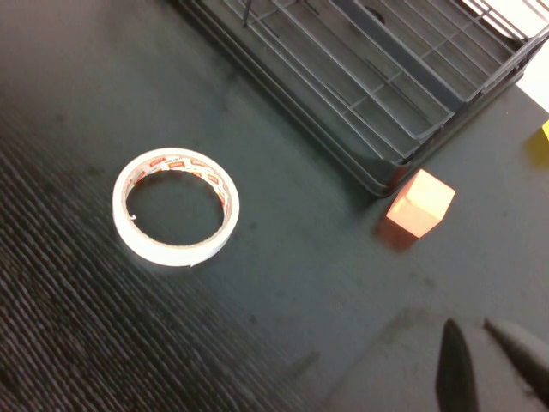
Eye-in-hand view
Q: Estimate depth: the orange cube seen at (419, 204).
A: 0.437 m.
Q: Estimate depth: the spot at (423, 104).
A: 0.537 m.
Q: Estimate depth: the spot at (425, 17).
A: 0.599 m.
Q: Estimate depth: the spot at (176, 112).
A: 0.451 m.
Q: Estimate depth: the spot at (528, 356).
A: 0.095 m.
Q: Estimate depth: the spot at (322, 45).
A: 0.528 m.
